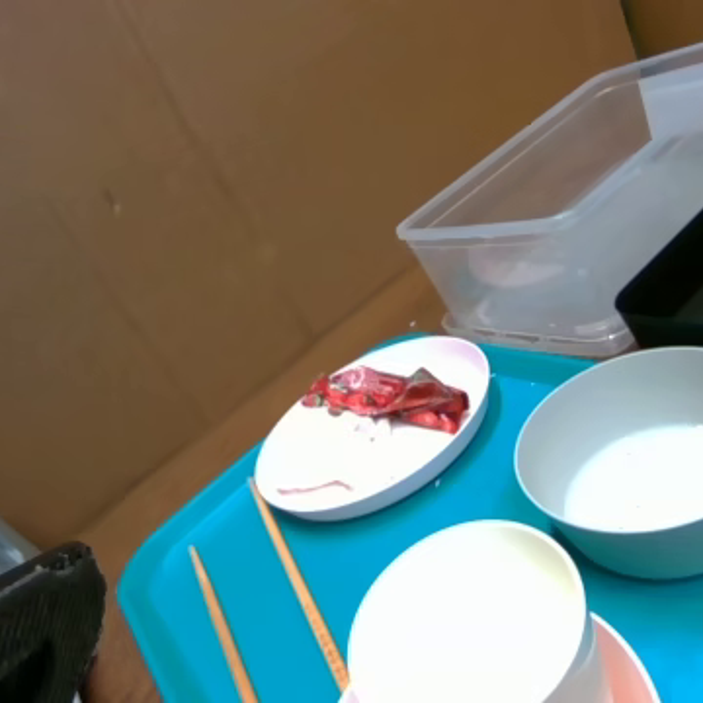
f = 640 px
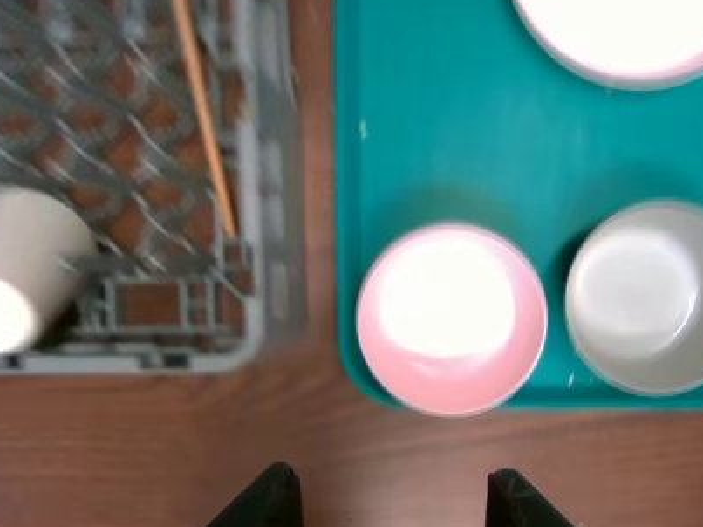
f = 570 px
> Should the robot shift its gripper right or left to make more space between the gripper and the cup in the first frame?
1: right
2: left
2
